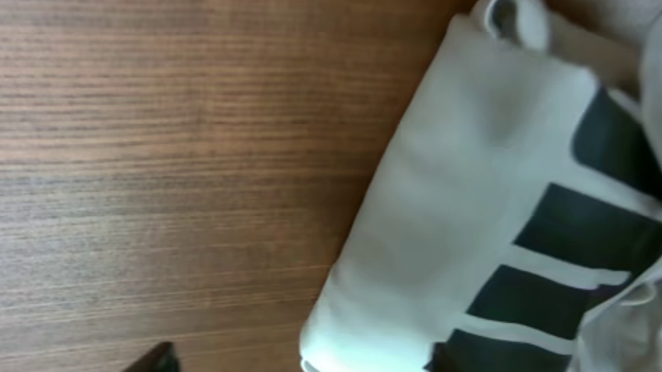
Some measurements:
Query: What's the front-to-back distance from the surface at (15, 126) to the surface at (294, 330), relative to the camera? Use inches.
Result: 3.0in.
Query: For the log: distance between the surface at (294, 330) and the surface at (26, 2)? Use inches.
Result: 6.6in.
Query: For this photo, is the surface at (215, 293) or the surface at (49, 253) closer to the camera?
Result: The surface at (49, 253).
